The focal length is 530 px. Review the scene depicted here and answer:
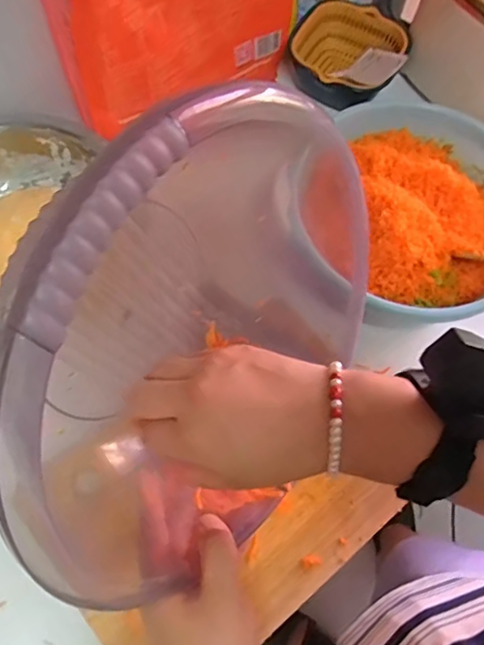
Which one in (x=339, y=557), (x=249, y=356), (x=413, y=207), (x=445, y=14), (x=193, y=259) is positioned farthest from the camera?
(x=445, y=14)

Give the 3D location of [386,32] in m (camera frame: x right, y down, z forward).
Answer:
(0.201, -0.404, 0.742)

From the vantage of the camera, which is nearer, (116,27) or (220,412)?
(220,412)

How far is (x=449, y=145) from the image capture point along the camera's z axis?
0.64 m

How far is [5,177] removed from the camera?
25.90 inches

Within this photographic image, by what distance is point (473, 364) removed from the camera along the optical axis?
265 millimetres

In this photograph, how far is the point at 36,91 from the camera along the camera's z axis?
680 millimetres

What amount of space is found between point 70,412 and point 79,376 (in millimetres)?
26

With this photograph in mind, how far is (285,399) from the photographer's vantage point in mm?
292

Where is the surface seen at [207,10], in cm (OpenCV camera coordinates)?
(-3.9, -35.2, 60.6)

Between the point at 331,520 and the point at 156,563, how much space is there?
23.9cm

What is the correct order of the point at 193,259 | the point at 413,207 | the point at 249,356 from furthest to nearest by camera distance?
the point at 413,207
the point at 193,259
the point at 249,356

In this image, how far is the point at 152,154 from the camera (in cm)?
20.3

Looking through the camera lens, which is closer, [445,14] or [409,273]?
[409,273]

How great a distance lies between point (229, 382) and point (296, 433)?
0.156 ft

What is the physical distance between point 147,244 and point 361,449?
19.2 centimetres

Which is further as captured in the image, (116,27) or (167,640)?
(116,27)

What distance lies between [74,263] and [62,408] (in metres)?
0.18

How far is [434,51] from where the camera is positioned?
71.4cm

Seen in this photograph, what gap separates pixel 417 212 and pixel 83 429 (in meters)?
0.40

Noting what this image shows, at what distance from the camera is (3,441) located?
0.648 feet

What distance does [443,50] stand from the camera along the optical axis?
2.310ft

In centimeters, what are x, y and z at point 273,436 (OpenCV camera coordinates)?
(1.7, 6.2, 28.5)
